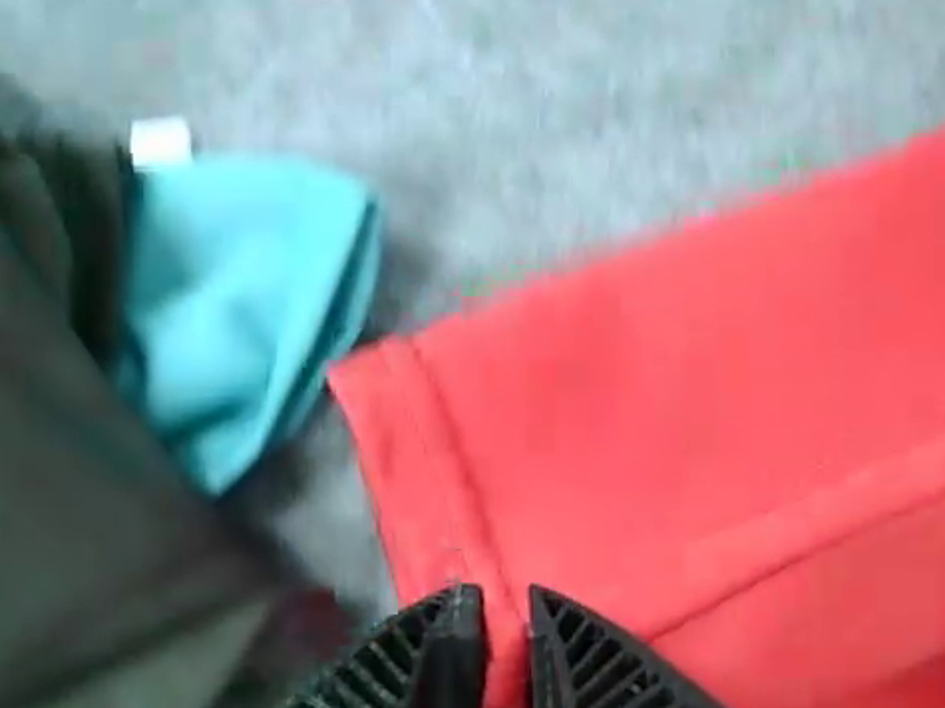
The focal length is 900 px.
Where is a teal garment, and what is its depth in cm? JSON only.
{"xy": [241, 307], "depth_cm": 19.6}
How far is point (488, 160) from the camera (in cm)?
20.5
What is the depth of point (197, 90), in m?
0.210
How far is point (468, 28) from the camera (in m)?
0.208
